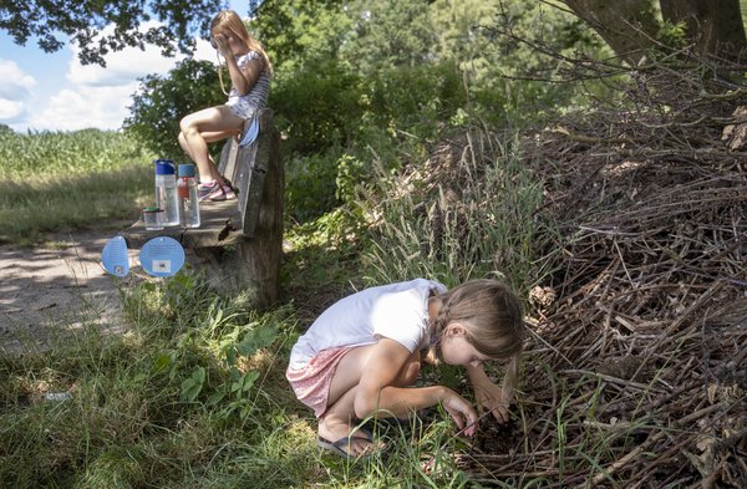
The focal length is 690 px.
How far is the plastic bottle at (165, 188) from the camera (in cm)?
396.5
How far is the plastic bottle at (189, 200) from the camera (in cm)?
396.1
